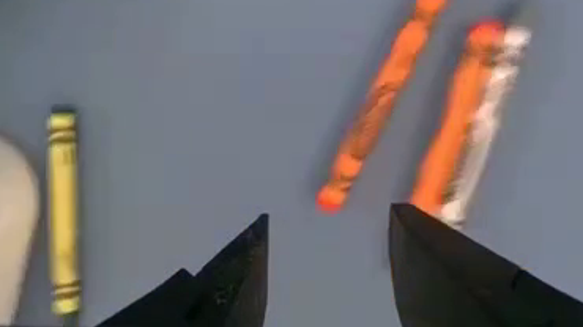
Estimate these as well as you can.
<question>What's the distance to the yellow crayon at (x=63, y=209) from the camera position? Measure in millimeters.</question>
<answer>Approx. 188 millimetres</answer>
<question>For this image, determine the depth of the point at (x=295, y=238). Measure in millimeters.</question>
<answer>Approx. 195 millimetres</answer>
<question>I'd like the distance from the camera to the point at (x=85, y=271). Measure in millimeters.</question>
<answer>Approx. 199 millimetres</answer>
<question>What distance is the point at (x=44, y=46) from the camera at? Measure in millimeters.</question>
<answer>Approx. 181 millimetres</answer>
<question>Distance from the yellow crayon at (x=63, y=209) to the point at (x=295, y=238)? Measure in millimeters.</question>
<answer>Approx. 87 millimetres</answer>
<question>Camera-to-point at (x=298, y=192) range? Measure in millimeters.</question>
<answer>Approx. 191 millimetres</answer>
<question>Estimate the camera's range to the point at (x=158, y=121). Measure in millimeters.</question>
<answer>Approx. 186 millimetres</answer>
